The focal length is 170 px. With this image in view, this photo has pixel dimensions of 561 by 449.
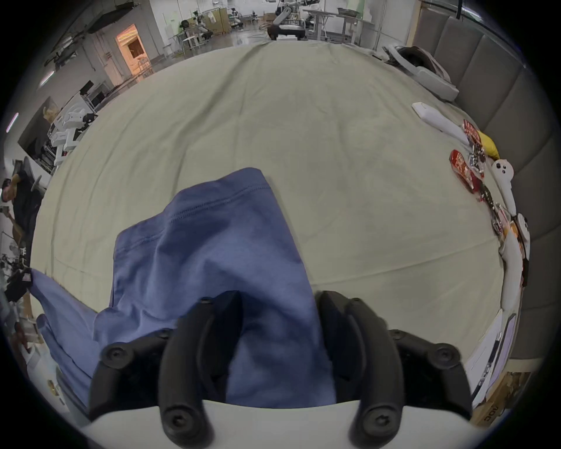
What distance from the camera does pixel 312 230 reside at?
0.117m

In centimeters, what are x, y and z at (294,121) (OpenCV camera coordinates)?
(1.5, -10.9, 15.5)

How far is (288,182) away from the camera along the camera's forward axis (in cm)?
13.0

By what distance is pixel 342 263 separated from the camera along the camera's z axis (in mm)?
108

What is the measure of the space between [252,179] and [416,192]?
0.509 ft

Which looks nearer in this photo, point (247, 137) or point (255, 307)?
point (255, 307)

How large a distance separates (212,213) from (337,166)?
11.2cm

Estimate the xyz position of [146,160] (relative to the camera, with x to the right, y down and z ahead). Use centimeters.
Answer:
(-16.3, -7.9, 15.0)

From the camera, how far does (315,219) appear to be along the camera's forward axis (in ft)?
0.391

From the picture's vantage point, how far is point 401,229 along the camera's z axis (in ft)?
0.374

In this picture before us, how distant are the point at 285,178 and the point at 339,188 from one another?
0.045 meters

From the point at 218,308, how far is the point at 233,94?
0.257 metres

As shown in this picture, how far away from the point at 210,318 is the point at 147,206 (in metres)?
0.129

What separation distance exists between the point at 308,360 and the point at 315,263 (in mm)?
76

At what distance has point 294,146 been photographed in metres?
0.142

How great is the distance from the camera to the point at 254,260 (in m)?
0.116

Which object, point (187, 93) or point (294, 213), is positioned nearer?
point (294, 213)

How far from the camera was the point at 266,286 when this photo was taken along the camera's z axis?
0.112 metres

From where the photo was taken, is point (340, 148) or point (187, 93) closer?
point (340, 148)

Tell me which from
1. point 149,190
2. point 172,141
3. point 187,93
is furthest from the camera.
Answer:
point 187,93

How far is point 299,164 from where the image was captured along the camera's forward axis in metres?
0.135

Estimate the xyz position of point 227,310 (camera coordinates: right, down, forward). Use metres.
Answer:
(-0.030, 0.049, 0.085)

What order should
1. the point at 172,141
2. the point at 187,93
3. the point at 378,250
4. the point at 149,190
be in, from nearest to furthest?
1. the point at 378,250
2. the point at 149,190
3. the point at 172,141
4. the point at 187,93
